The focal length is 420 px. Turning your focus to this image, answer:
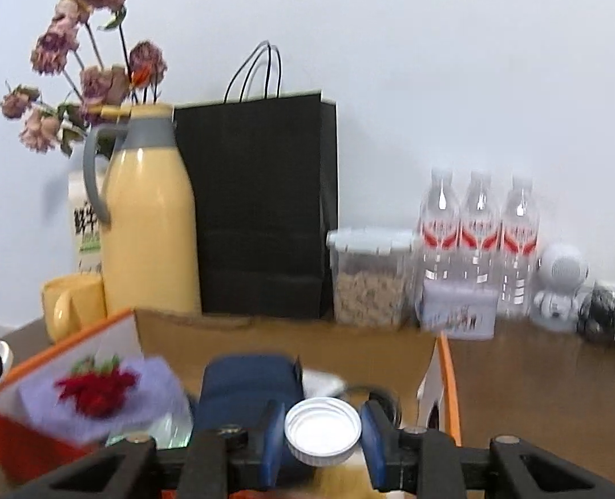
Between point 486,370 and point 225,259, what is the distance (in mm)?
406

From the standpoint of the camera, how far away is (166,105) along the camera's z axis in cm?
53.5

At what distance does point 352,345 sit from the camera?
0.382 m

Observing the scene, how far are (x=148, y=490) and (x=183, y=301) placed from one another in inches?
19.83

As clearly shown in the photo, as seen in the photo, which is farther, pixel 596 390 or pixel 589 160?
pixel 589 160

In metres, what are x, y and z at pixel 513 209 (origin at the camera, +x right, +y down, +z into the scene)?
(0.314, -0.070, 0.599)

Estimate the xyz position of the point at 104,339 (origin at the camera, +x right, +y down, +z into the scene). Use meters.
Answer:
(-0.206, 0.085, 0.386)

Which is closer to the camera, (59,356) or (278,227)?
(59,356)

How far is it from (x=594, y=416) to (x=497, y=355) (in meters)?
0.166

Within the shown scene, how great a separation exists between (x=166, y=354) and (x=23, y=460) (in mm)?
225

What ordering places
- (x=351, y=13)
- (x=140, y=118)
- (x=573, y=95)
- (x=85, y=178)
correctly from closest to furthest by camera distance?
(x=85, y=178) < (x=140, y=118) < (x=573, y=95) < (x=351, y=13)

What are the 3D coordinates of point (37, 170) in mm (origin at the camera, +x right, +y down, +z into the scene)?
(-647, -212, 863)

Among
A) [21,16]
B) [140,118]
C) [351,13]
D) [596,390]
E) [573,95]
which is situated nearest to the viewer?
[596,390]

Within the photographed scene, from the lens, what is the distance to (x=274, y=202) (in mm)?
606

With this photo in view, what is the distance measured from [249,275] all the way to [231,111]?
9.87 inches

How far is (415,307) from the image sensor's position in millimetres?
598

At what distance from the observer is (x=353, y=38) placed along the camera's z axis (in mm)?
641

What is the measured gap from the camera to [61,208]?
2.798ft

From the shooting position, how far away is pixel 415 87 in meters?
0.631

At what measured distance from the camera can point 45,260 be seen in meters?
0.891

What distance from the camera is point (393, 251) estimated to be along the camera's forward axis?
1.770ft

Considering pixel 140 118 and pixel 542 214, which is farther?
pixel 542 214

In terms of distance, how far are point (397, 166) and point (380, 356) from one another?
375 millimetres
